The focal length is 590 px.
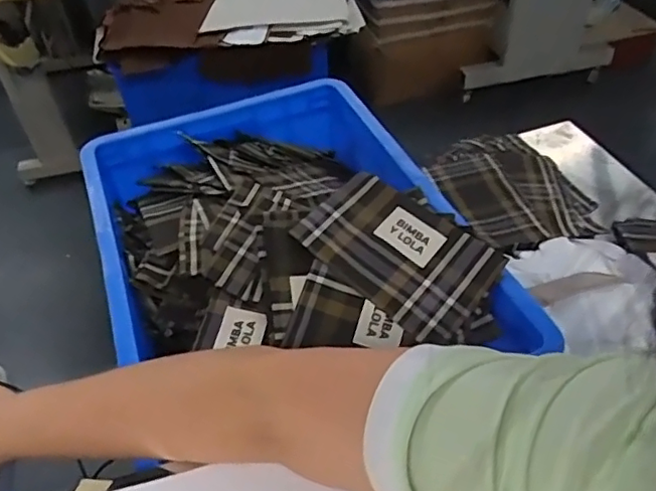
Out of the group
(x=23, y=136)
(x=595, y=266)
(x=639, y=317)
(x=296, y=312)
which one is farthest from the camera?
(x=23, y=136)

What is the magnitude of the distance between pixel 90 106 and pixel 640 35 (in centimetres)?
195.7

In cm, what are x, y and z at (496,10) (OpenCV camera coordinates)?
(54.9, -76.6, 192.5)

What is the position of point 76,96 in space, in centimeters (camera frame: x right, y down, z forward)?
(-83.5, -49.7, 196.3)

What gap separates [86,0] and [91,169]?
1.672m

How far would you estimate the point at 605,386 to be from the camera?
0.768 feet

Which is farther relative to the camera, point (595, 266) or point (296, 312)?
point (595, 266)

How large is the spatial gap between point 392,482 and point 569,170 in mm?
889

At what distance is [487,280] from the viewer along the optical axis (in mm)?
546

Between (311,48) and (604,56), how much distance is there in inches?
49.20

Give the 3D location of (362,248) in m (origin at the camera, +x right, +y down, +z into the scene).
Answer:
(0.033, 0.002, 0.566)

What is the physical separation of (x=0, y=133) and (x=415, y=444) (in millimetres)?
1928

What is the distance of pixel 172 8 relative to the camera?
1293 millimetres

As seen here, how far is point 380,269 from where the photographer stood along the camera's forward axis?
1.823 feet

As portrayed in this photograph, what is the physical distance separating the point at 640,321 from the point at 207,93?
99.3 cm

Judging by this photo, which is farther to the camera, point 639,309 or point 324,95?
point 324,95

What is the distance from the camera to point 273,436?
33.9cm

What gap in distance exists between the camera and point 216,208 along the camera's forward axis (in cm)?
63.7

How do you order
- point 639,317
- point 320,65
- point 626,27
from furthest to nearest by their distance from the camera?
point 626,27 > point 320,65 > point 639,317

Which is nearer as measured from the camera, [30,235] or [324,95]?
[324,95]

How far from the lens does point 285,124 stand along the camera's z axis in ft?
2.666

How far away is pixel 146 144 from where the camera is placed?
0.757 m

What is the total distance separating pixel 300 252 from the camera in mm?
554
